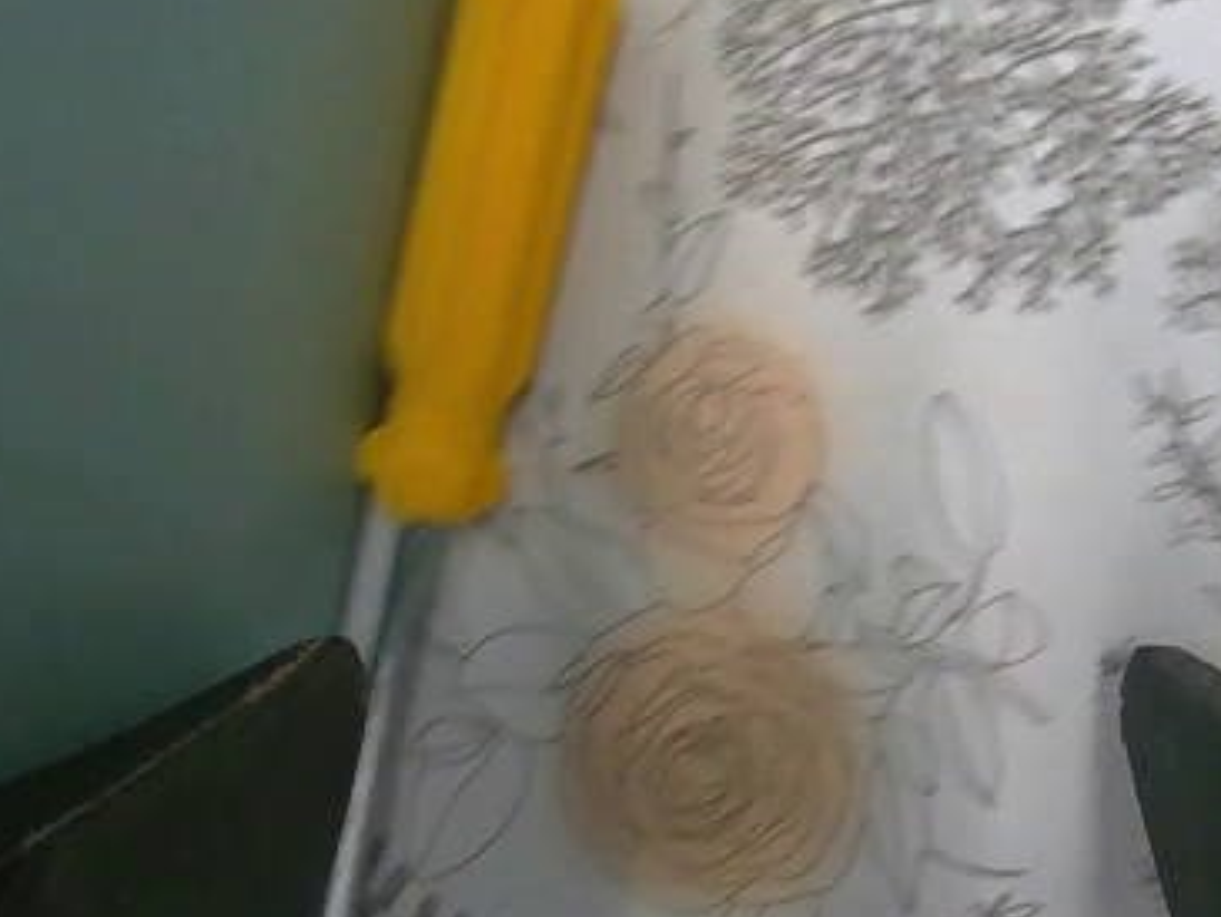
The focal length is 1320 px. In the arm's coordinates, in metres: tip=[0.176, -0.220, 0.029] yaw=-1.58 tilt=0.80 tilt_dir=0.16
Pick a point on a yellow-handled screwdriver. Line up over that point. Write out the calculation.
Yellow-handled screwdriver: pixel (536, 8)
Going straight down, the gripper lands at: (762, 649)
Offset right in the image ~ -0.022 m
Offset up in the image ~ 0.074 m
Image right, in the arm's axes = (cos(yaw), sin(yaw)) = (cos(-1.58), sin(-1.58)) = (-0.009, -1.000)
Image up, in the arm's axes = (-sin(yaw), cos(yaw)) = (1.000, -0.009)
Move = offset right * image right + offset up * image up = -0.022 * (-0.009, -1.000) + 0.074 * (1.000, -0.009) = (0.074, 0.021) m
New position = tip + move = (0.176, -0.220) + (0.074, 0.021) = (0.250, -0.199) m
Length of the move = sqrt(0.074**2 + 0.021**2) = 0.077 m
Lined up before the move (within 0.02 m)? 0.077 >= 0.02, so no
